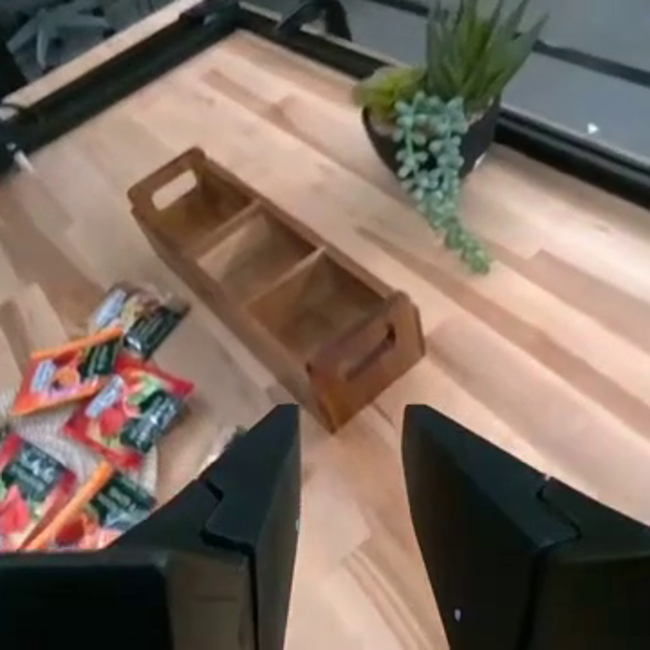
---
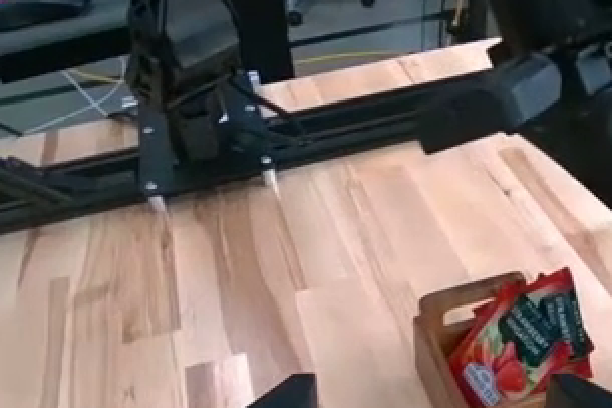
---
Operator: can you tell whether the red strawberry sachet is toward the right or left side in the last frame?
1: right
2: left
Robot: 1
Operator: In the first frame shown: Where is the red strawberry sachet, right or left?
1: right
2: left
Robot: 2
